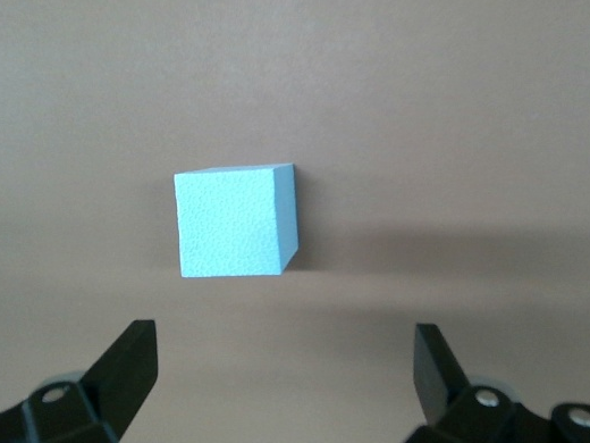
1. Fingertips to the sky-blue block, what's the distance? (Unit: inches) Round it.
4 inches
